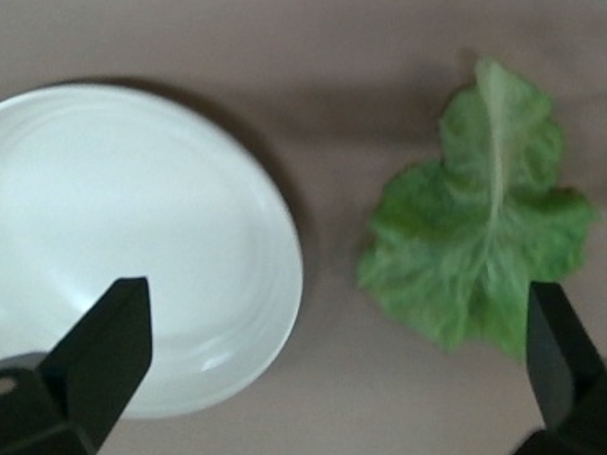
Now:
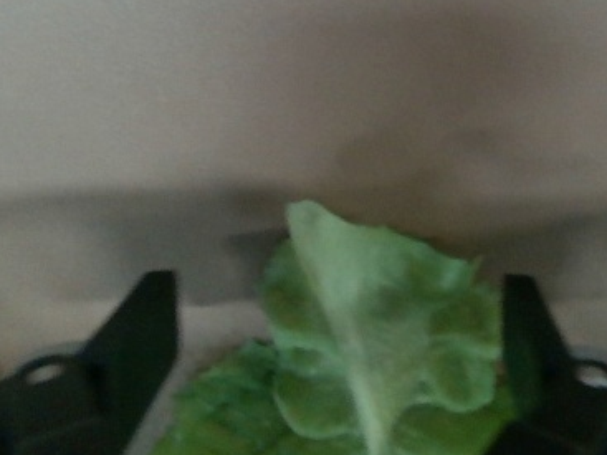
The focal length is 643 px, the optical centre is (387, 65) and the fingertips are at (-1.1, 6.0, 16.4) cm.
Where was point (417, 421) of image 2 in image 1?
[517, 193]
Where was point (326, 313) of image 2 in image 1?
[488, 114]
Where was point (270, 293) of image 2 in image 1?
[449, 122]
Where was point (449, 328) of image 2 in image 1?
[536, 139]
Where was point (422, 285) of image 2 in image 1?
[528, 109]
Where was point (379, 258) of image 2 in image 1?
[512, 89]
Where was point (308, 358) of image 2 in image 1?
[462, 160]
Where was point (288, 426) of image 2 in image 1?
[451, 195]
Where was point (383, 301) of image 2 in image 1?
[512, 112]
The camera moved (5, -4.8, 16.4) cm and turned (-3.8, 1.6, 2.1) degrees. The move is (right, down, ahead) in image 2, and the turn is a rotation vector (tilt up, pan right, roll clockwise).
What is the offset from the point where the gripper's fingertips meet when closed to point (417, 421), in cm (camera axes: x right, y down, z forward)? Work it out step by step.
Match in image 1: (517, 193)
Lens distortion: small
Without the rotation = (517, 193) rotated by (3.8, -1.6, -2.1) degrees = (501, 144)
Disparity in y = 144 - 421 = -277 px
Pixels from centre = 144 - 65 = 79 px
Depth = (focal length * move down - pixels from centre * move ahead) / disparity = (643 * (-4.8) - 79 * 16.4) / (-277) = (-3086.4 - 1295.6) / (-277) = -4382 / (-277) = 15.8 cm
Right of the camera = (x - centre x) * depth / focal length = (417 - 387) * 15.8 / 643 = 0.7 cm
Down from the camera = (y - centre y) * depth / focal length = (421 - 65) * 15.8 / 643 = 8.7 cm
From the fingertips = (right, down, depth) - fingertips = (0.7, 8.7, 15.8) - (-1.1, 6.0, 16.4) = (1.8, 2.7, -0.6) cm
If I closed now, would that point be between the fingertips? no
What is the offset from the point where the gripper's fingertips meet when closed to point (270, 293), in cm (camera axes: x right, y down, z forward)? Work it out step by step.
Match in image 1: (449, 122)
Lens distortion: small
Without the rotation = (449, 122) rotated by (3.8, -1.6, -2.1) degrees = (432, 77)
Disparity in y = 77 - 293 = -216 px
Pixels from centre = 77 - 65 = 12 px
Depth = (focal length * move down - pixels from centre * move ahead) / disparity = (643 * (-4.8) - 12 * 16.4) / (-216) = (-3086.4 - 196.8) / (-216) = -3283.2 / (-216) = 15.2 cm
Right of the camera = (x - centre x) * depth / focal length = (270 - 387) * 15.2 / 643 = -2.8 cm
Down from the camera = (y - centre y) * depth / focal length = (293 - 65) * 15.2 / 643 = 5.4 cm
From the fingertips = (right, down, depth) - fingertips = (-2.8, 5.4, 15.2) - (-1.1, 6.0, 16.4) = (-1.7, -0.6, -1.2) cm
If I closed now, would that point be between the fingertips? yes
